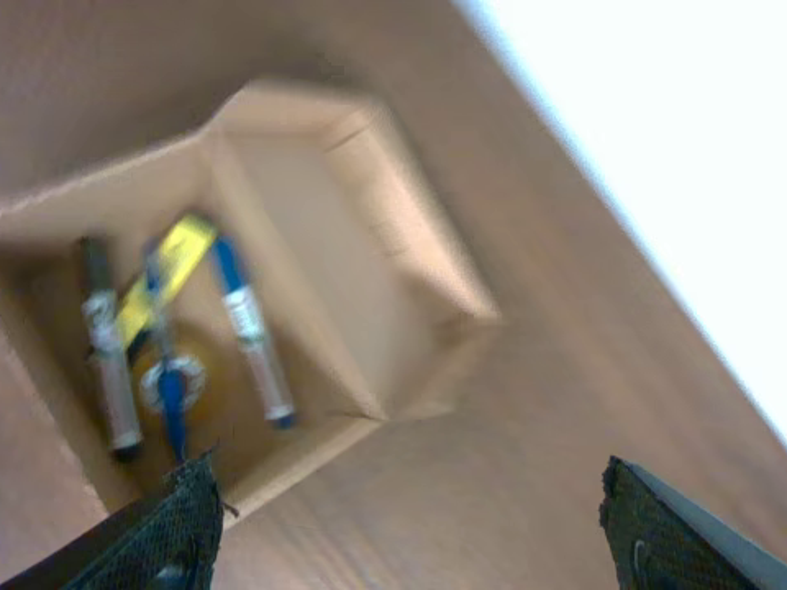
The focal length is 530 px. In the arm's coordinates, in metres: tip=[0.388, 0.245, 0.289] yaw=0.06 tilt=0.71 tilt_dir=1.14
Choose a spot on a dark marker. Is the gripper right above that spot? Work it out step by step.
Dark marker: at (105, 354)
Spot straight below the gripper: (255, 417)
Gap right in the picture ≈ -0.094 m
Gap up in the picture ≈ 0.040 m
Picture right, in the arm's axes = (cos(yaw), sin(yaw)) = (cos(0.06), sin(0.06)) = (0.998, 0.060)
Picture up, in the arm's axes = (-sin(yaw), cos(yaw)) = (-0.060, 0.998)
Move = gap right × picture right + gap up × picture up = -0.094 × (0.998, 0.060) + 0.040 × (-0.060, 0.998) = (-0.096, 0.034) m
New position = tip + move = (0.388, 0.245) + (-0.096, 0.034) = (0.292, 0.279) m
Length of the move = √((-0.096)² + 0.034²) = 0.102 m
Lined up (within 0.02 m)? 0.102 ≥ 0.02, so no
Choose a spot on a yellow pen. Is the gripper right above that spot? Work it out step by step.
Yellow pen: at (169, 281)
Spot straight below the gripper: (255, 417)
Gap right in the picture ≈ -0.063 m
Gap up in the picture ≈ 0.092 m
Picture right, in the arm's axes = (cos(yaw), sin(yaw)) = (cos(0.06), sin(0.06)) = (0.998, 0.060)
Picture up, in the arm's axes = (-sin(yaw), cos(yaw)) = (-0.060, 0.998)
Move = gap right × picture right + gap up × picture up = -0.063 × (0.998, 0.060) + 0.092 × (-0.060, 0.998) = (-0.068, 0.088) m
New position = tip + move = (0.388, 0.245) + (-0.068, 0.088) = (0.320, 0.333) m
Length of the move = √((-0.068)² + 0.088²) = 0.111 m
Lined up (within 0.02 m)? 0.111 ≥ 0.02, so no
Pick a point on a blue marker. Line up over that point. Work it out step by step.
Blue marker: at (250, 335)
Spot straight below the gripper: (255, 417)
Gap right in the picture ≈ -0.007 m
Gap up in the picture ≈ 0.057 m
Picture right, in the arm's axes = (cos(yaw), sin(yaw)) = (cos(0.06), sin(0.06)) = (0.998, 0.060)
Picture up, in the arm's axes = (-sin(yaw), cos(yaw)) = (-0.060, 0.998)
Move = gap right × picture right + gap up × picture up = -0.007 × (0.998, 0.060) + 0.057 × (-0.060, 0.998) = (-0.010, 0.056) m
New position = tip + move = (0.388, 0.245) + (-0.010, 0.056) = (0.378, 0.301) m
Length of the move = √((-0.010)² + 0.056²) = 0.057 m
Lined up to begin with (within 0.02 m)? 0.057 ≥ 0.02, so no
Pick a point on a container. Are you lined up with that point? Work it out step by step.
Container: at (340, 230)
Spot straight below the gripper: (255, 417)
Gap right in the picture ≈ 0.047 m
Gap up in the picture ≈ 0.130 m
Picture right, in the arm's axes = (cos(yaw), sin(yaw)) = (cos(0.06), sin(0.06)) = (0.998, 0.060)
Picture up, in the arm's axes = (-sin(yaw), cos(yaw)) = (-0.060, 0.998)
Move = gap right × picture right + gap up × picture up = 0.047 × (0.998, 0.060) + 0.130 × (-0.060, 0.998) = (0.039, 0.133) m
New position = tip + move = (0.388, 0.245) + (0.039, 0.133) = (0.427, 0.378) m
Length of the move = √(0.039² + 0.133²) = 0.139 m
Lined up (within 0.02 m)? 0.139 ≥ 0.02, so no
